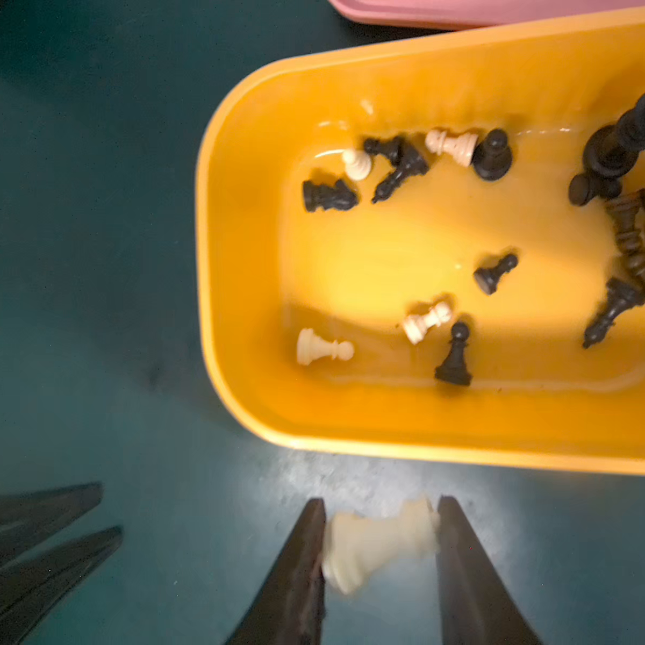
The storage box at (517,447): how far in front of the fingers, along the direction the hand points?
51 millimeters
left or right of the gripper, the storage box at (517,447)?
right
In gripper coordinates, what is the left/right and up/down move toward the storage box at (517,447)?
right by 61 millimeters, then down by 26 millimeters
